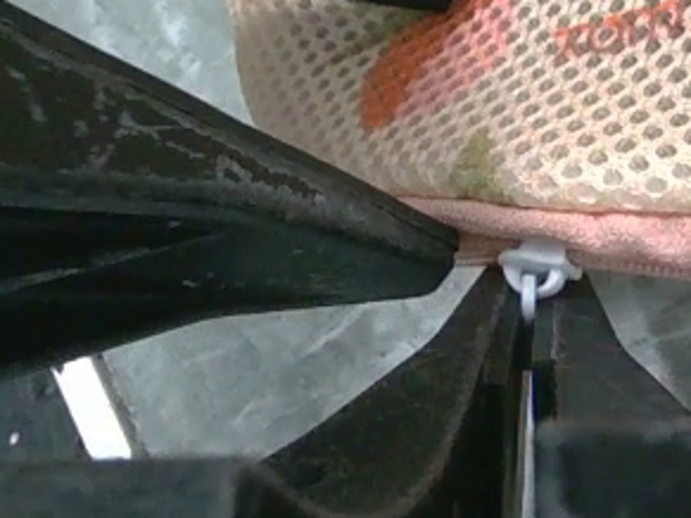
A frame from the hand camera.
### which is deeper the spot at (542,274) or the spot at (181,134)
the spot at (542,274)

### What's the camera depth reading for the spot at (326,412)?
approximately 20.6 centimeters

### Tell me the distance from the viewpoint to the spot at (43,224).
approximately 10.8 centimeters

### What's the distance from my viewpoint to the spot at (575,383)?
approximately 9.5 centimeters

